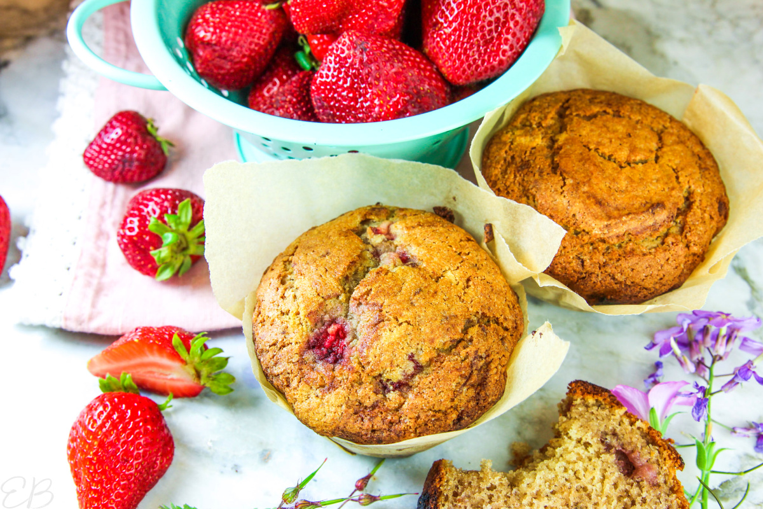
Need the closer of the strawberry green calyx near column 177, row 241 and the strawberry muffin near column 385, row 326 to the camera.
the strawberry muffin
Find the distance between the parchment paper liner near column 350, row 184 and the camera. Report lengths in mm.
approximately 250 mm
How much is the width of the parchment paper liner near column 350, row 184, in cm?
approximately 11.7 cm
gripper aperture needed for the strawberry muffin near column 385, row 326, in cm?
approximately 7.4 cm
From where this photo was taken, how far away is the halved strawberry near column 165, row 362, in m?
approximately 0.247 m
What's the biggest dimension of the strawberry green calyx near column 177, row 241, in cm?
approximately 2.7 cm
